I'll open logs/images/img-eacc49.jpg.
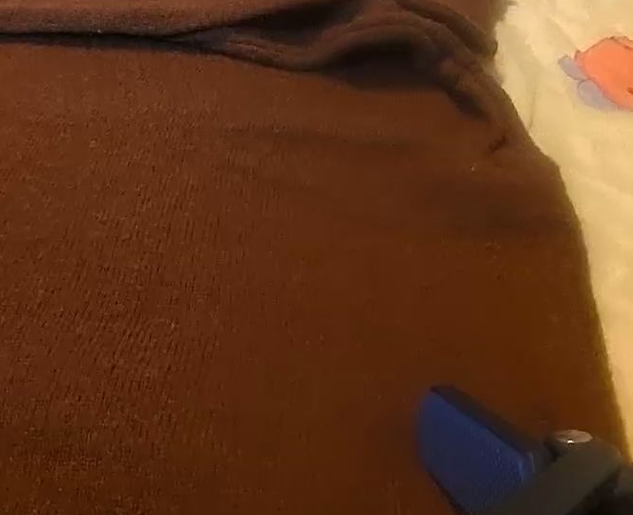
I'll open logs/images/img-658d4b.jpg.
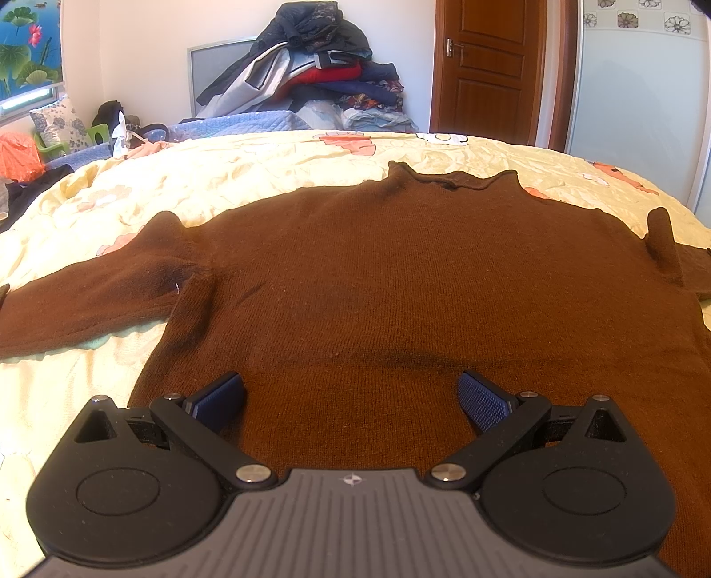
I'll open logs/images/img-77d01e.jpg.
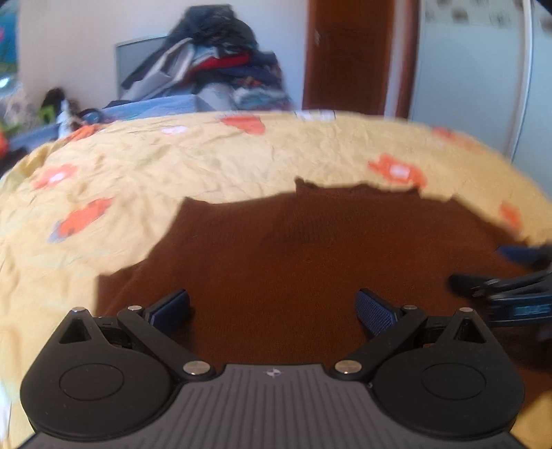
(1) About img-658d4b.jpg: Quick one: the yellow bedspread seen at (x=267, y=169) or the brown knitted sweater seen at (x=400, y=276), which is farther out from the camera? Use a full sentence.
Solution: Out of the brown knitted sweater seen at (x=400, y=276) and the yellow bedspread seen at (x=267, y=169), the one further from the camera is the yellow bedspread.
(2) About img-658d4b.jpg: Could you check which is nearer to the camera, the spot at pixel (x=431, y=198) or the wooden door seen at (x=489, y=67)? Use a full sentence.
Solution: Between the spot at pixel (x=431, y=198) and the wooden door seen at (x=489, y=67), the one more in the foreground is the spot at pixel (x=431, y=198).
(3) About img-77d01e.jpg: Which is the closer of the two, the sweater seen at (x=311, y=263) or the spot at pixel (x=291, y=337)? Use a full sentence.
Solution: Depth-wise, of the sweater seen at (x=311, y=263) and the spot at pixel (x=291, y=337), the nearer is the spot at pixel (x=291, y=337).
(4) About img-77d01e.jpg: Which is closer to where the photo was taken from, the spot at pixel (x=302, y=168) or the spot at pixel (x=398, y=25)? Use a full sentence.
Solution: Of the spot at pixel (x=302, y=168) and the spot at pixel (x=398, y=25), the camera is closer to the spot at pixel (x=302, y=168).
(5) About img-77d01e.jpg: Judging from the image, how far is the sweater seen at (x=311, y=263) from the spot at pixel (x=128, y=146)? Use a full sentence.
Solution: In the real scene, the sweater seen at (x=311, y=263) and the spot at pixel (x=128, y=146) are separated by 41.0 centimetres, point to point.
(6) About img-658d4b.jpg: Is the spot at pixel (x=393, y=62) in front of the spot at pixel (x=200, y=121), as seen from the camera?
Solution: No
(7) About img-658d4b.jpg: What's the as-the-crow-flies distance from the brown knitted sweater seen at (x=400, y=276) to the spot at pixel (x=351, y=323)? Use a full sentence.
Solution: The 3D distance between the brown knitted sweater seen at (x=400, y=276) and the spot at pixel (x=351, y=323) comes to 5.3 centimetres.
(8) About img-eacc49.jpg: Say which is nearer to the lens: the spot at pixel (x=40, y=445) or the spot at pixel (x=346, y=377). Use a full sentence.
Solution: For the spot at pixel (x=40, y=445) versus the spot at pixel (x=346, y=377), closer to the camera is the spot at pixel (x=40, y=445).
